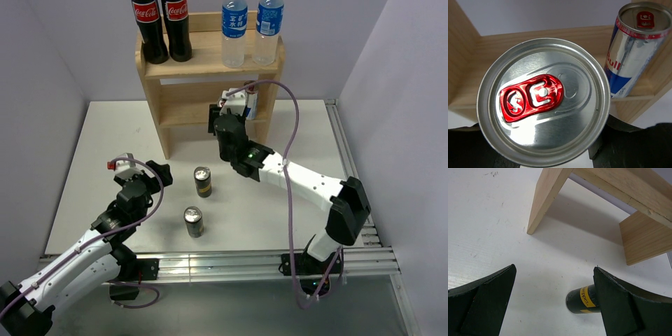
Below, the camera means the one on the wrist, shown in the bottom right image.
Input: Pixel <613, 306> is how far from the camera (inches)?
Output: 3.8 inches
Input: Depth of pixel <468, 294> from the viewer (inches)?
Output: 2.9 inches
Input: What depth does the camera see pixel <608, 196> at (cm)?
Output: 60.9 centimeters
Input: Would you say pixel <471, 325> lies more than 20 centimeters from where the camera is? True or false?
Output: False
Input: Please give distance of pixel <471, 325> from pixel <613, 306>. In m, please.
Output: 0.090 meters
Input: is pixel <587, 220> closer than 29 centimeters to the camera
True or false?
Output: False
